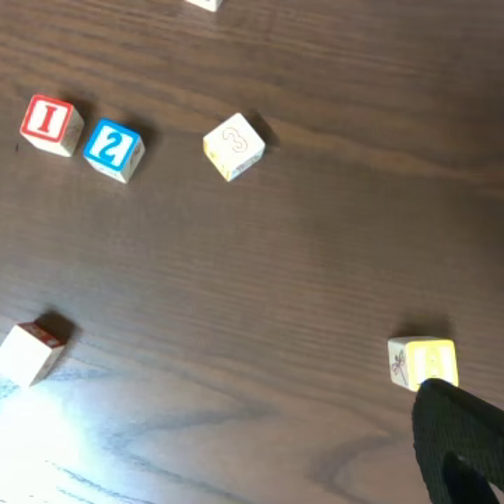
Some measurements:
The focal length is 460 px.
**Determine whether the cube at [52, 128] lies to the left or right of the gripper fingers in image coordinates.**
left

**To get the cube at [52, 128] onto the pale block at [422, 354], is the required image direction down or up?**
down

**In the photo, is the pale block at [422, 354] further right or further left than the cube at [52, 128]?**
right

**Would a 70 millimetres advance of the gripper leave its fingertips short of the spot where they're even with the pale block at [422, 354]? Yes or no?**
yes

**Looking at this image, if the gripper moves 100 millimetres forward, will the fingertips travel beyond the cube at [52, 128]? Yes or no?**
no

